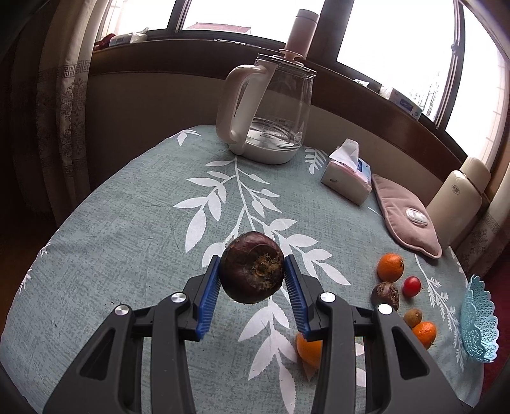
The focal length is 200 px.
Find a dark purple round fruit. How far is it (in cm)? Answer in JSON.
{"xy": [250, 272], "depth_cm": 10.4}
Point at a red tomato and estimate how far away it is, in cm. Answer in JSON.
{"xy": [411, 288], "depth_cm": 18.2}
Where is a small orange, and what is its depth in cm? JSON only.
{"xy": [390, 266], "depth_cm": 19.1}
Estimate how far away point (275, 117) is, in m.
0.32
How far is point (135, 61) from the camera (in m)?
0.41
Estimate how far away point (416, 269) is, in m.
0.23
